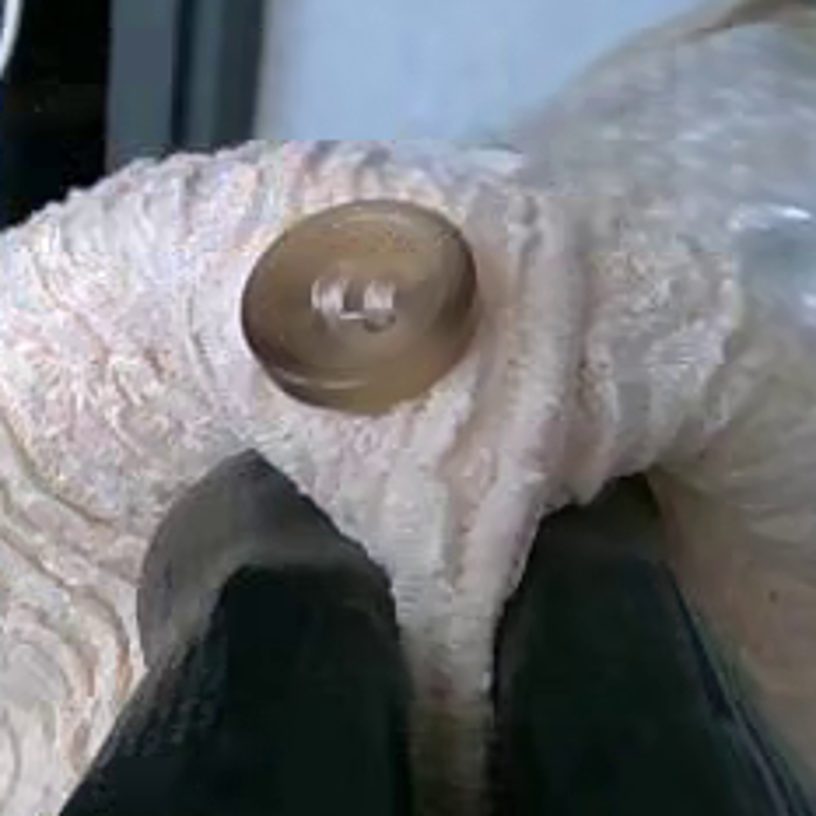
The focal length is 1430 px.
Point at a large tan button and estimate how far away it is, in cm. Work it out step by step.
Position in the image: (365, 295)
Opposite edges: (243, 306), (478, 306)
Apparent span = 478 - 243 = 235 px
Physical span ≈ 1.3 cm
Distance = focal length * physical span / apparent span = 1430 * 1.3 / 235 = 7.9 cm
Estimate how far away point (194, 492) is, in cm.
9.2
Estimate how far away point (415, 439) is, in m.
0.075
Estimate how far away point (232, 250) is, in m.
0.091
